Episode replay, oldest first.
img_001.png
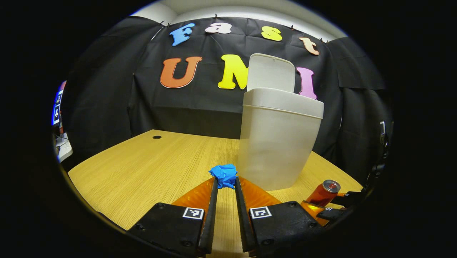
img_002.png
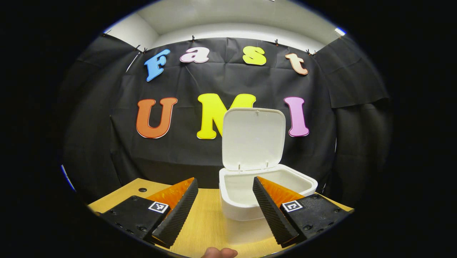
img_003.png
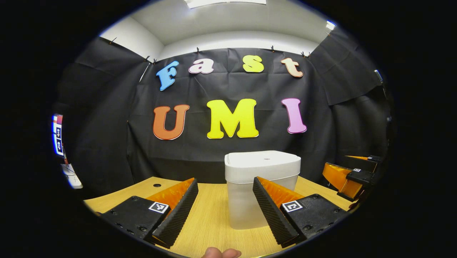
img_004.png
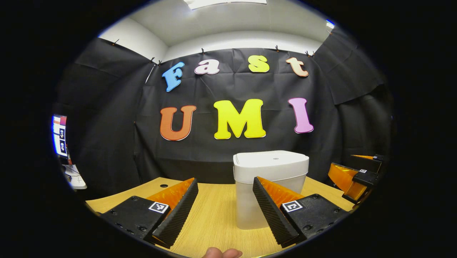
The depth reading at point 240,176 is 0.208m.
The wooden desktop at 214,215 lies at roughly 0.310m from the camera.
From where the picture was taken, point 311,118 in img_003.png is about 0.696m away.
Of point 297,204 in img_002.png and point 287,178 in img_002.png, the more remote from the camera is point 287,178 in img_002.png.
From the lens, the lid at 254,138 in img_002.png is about 0.290m away.
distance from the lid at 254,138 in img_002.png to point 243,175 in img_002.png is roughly 0.113m
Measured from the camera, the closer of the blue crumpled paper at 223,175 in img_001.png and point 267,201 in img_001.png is point 267,201 in img_001.png.
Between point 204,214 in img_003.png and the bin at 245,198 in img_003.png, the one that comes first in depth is the bin at 245,198 in img_003.png.
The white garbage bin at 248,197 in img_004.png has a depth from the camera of 0.204m.
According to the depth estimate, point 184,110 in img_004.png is 0.739m from the camera.
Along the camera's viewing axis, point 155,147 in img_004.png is 0.684m out.
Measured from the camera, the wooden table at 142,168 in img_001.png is 0.266m away.
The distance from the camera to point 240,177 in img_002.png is 0.279m.
